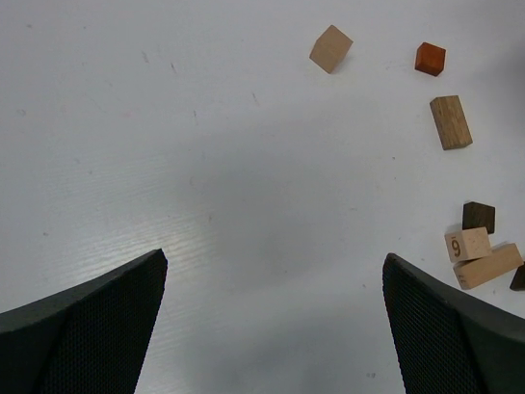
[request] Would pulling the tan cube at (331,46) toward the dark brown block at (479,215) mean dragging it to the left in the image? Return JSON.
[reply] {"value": "no"}
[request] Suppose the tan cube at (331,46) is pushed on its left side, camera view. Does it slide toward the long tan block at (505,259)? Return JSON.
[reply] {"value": "yes"}
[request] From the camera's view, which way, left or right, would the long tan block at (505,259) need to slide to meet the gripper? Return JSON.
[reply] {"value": "left"}
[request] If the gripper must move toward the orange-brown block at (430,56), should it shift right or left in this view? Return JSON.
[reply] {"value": "right"}
